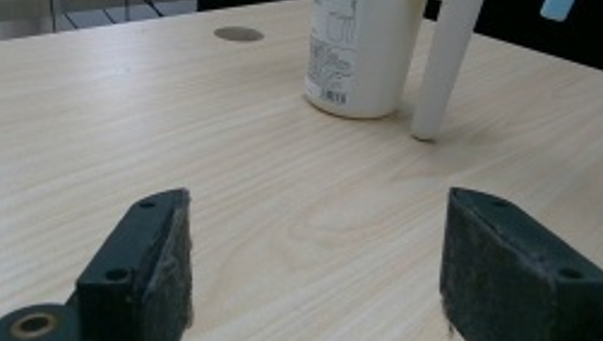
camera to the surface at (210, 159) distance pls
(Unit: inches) Depth: 11.4 in.
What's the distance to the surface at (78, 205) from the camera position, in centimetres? The surface at (78, 205) sits about 23.6 cm away.
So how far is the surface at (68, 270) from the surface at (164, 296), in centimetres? I get 14.1 cm.
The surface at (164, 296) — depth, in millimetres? Around 80 mm.
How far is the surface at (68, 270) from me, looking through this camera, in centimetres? Close to 19.9 cm.
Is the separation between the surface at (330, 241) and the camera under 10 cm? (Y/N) N
